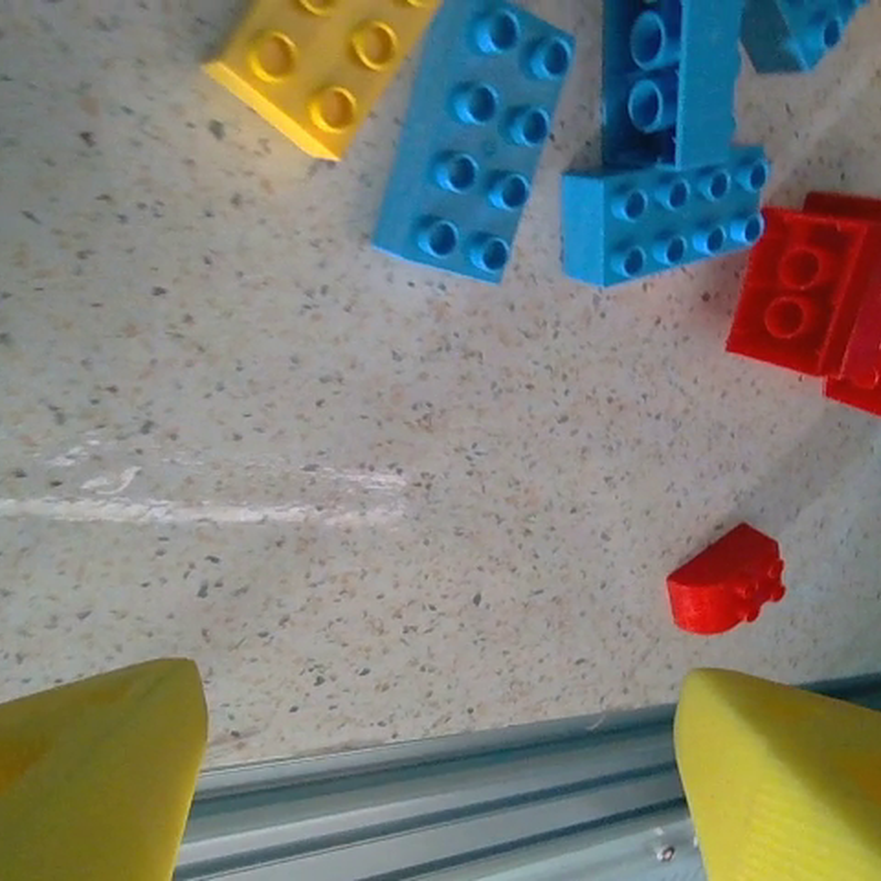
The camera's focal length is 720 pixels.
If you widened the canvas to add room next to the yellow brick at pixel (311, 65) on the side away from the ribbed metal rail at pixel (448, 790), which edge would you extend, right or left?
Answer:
left
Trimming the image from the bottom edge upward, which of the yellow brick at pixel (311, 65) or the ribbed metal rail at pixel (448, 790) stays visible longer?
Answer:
the yellow brick
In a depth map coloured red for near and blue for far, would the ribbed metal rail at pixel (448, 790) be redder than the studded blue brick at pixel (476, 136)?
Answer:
no
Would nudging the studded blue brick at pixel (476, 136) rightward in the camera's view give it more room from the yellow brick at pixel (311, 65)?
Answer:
yes
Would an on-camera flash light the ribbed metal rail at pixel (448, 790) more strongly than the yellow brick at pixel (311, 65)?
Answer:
no
